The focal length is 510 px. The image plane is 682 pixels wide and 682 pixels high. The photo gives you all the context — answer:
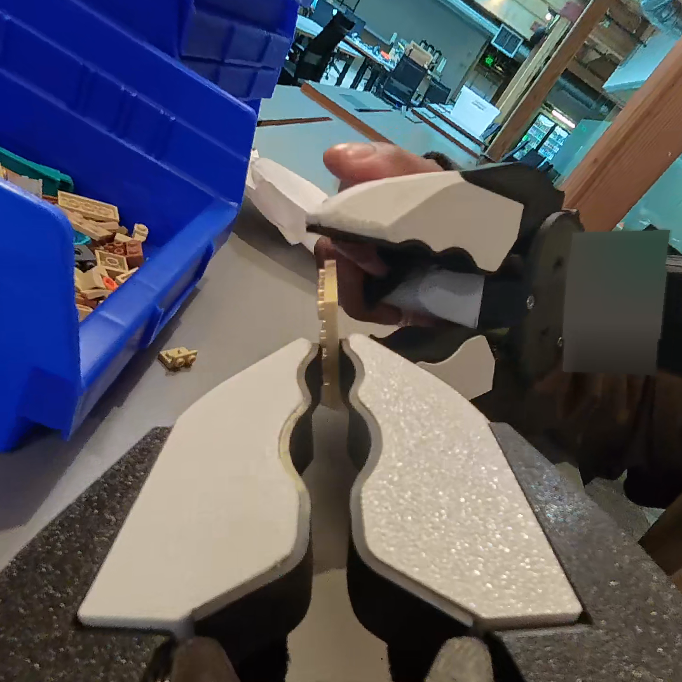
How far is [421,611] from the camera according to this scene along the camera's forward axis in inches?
2.51

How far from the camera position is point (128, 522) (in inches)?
2.91

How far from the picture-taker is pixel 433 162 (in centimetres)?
23.2

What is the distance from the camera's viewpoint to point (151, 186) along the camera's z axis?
1.035 feet

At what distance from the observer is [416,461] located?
8.5 cm

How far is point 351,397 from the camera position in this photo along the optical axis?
102 millimetres
